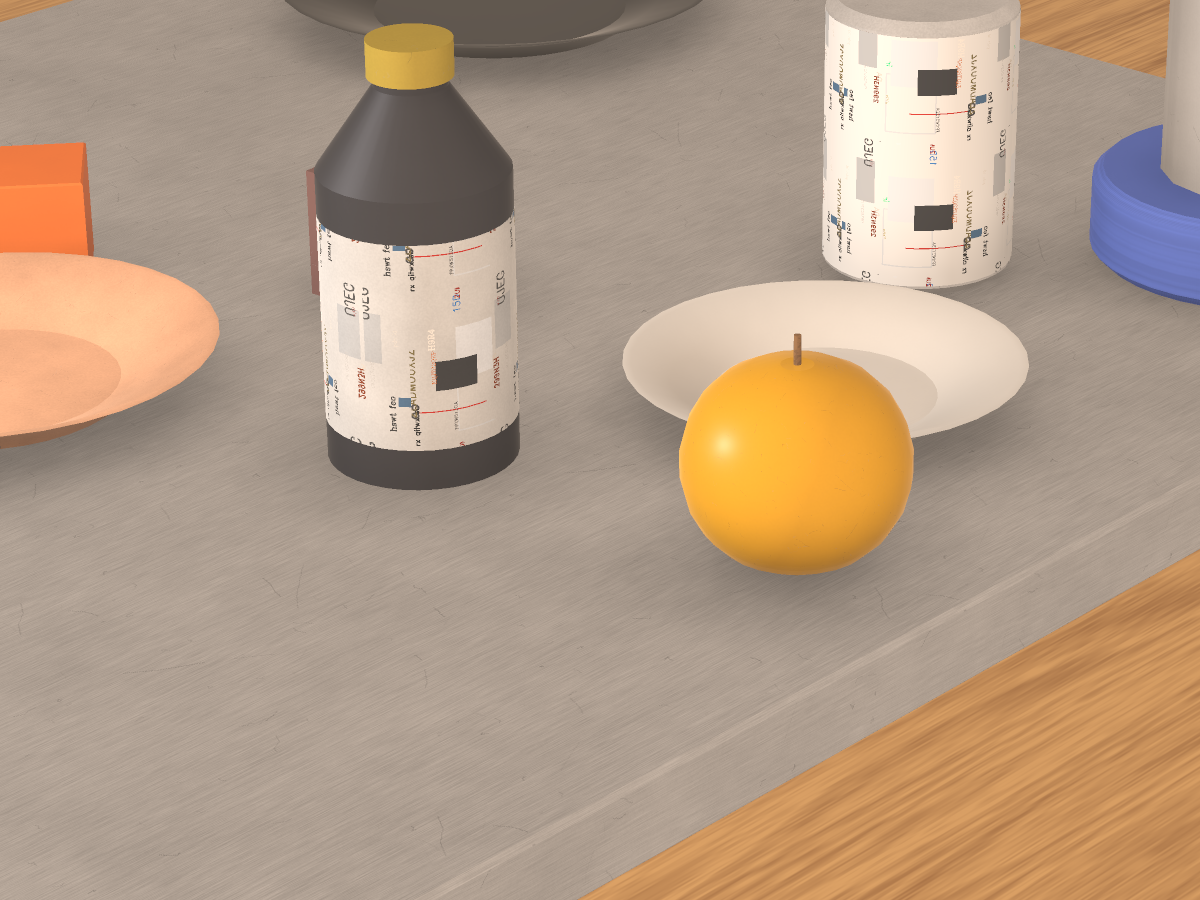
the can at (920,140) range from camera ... 4.5 feet
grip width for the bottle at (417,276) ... 0.2 feet
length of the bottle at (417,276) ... 0.5 feet
